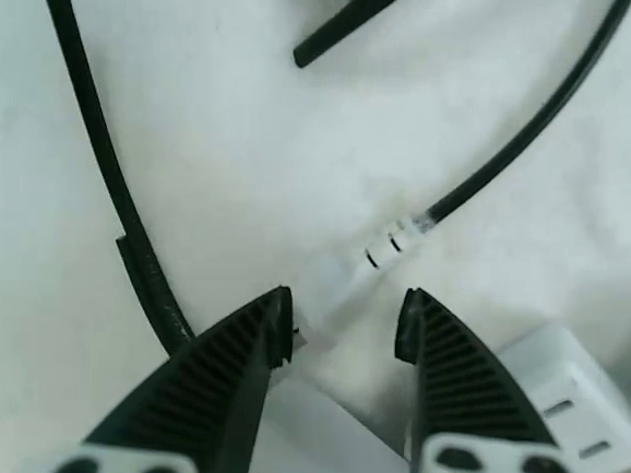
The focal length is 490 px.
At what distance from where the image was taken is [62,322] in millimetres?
173

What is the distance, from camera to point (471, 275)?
0.128 meters

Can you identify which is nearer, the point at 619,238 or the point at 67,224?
the point at 619,238

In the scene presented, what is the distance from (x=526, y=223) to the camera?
121 millimetres

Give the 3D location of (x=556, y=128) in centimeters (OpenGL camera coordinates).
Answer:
(5.5, 2.5, -11.5)

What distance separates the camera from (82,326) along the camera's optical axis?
0.170 metres

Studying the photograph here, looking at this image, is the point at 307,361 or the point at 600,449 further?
the point at 307,361

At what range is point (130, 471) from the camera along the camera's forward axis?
0.072 metres

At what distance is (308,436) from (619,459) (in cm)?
8.0

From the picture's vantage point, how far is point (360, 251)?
0.441ft

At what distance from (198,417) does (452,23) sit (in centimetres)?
10.1

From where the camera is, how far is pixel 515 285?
0.125 m

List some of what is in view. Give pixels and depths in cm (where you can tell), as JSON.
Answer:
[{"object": "thin black lead", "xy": [535, 123], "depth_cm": 11.5}, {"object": "white plug", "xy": [338, 287], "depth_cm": 13.9}, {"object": "thick black cable", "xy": [97, 146]}, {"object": "white socket block", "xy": [562, 403], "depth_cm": 10.9}, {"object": "table", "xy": [240, 201], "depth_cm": 14.1}]

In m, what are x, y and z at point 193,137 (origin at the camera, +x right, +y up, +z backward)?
(-0.034, 0.028, -0.140)

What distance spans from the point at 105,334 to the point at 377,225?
0.334ft

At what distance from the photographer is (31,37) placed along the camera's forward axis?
14.8cm

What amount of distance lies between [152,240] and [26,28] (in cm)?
7.3

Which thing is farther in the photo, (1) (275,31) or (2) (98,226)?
(2) (98,226)
